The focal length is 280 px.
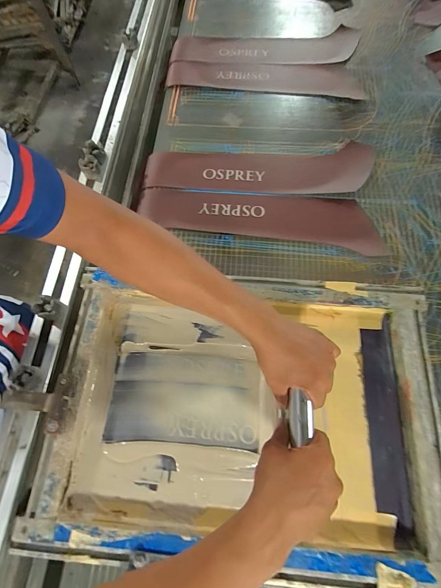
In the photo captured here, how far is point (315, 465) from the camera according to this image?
0.275m

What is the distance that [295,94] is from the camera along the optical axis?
660 mm

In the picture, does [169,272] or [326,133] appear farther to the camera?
[326,133]

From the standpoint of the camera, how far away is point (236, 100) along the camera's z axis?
0.655 metres

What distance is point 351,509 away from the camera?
372mm

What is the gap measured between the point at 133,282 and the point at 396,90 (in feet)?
2.651

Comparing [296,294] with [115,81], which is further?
[115,81]

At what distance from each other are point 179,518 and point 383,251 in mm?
532

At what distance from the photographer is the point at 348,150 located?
0.611 meters

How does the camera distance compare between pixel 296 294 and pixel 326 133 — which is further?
pixel 326 133

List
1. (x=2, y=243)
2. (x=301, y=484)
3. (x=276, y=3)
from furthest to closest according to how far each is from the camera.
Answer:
(x=2, y=243)
(x=276, y=3)
(x=301, y=484)

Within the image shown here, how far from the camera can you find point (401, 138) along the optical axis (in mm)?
624

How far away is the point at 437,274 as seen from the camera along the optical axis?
49.7 centimetres

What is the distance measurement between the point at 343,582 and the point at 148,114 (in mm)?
880

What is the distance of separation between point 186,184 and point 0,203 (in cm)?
41.0

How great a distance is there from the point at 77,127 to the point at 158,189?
1505 mm

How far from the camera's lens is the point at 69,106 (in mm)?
1708

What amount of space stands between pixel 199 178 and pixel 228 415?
0.455m

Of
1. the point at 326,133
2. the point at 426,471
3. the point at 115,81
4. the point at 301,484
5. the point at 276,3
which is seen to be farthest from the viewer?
the point at 276,3

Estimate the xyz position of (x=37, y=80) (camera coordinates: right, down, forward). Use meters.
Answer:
(-1.169, -1.365, 1.776)

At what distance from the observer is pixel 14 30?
1529 mm

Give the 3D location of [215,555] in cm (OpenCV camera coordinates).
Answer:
(-0.4, 20.8, 22.0)

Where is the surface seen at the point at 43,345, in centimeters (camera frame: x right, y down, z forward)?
(-27.6, 8.1, 43.3)
